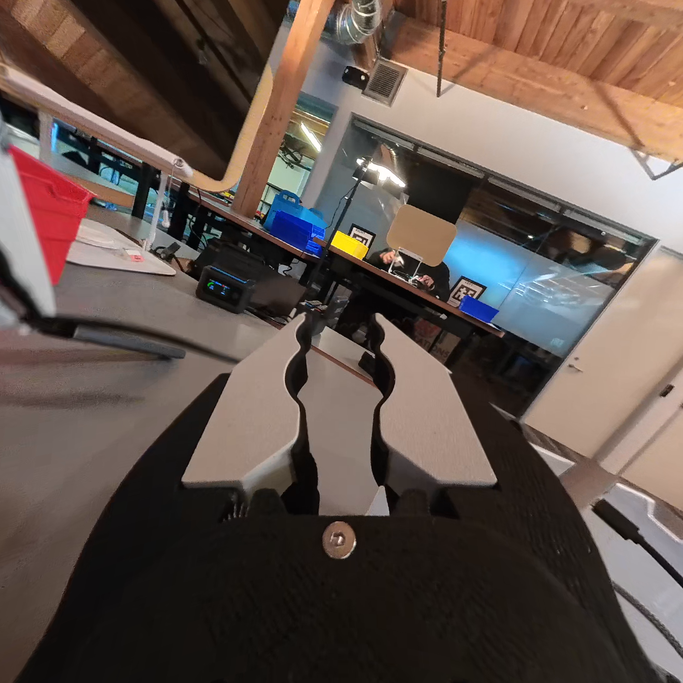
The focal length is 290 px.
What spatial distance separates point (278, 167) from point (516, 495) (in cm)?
473.7

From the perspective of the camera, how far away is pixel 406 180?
3.599 m

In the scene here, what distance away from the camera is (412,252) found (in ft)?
5.321

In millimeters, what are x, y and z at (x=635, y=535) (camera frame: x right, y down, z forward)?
(175, 115, 171)

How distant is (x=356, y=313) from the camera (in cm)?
211.4

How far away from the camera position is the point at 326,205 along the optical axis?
390.9 centimetres

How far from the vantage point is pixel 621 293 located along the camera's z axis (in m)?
3.157

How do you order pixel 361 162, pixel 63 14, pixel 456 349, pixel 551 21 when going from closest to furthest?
pixel 63 14 → pixel 361 162 → pixel 456 349 → pixel 551 21

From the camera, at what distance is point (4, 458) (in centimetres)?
14.2

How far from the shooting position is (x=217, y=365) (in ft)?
0.998

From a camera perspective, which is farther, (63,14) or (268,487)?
(63,14)

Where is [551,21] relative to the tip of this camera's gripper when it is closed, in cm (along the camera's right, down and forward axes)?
(186.7, -283.8, 239.8)

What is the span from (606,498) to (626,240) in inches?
167.96

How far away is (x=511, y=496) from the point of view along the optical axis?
2.37 inches

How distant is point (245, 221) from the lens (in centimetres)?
191.0

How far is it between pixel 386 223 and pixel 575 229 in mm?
2140

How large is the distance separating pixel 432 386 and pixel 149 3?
625mm

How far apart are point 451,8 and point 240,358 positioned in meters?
4.400

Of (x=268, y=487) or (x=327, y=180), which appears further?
(x=327, y=180)

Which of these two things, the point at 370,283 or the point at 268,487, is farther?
the point at 370,283

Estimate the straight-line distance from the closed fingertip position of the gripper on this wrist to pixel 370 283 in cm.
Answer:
158.9

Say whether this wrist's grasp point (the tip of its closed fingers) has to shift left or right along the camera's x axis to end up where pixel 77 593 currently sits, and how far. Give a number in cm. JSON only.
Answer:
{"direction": "left", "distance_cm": 4.3}

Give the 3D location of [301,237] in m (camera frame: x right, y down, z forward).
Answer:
(-0.257, -0.677, 1.858)

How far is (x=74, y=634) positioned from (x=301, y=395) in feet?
0.933

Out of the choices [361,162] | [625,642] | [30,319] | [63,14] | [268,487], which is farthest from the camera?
[361,162]

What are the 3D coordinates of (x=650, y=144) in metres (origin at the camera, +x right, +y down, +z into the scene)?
(3.043, -1.939, 2.822)

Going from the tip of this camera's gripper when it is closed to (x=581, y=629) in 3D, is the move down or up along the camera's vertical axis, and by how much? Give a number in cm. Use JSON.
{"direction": "down", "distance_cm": 5.5}
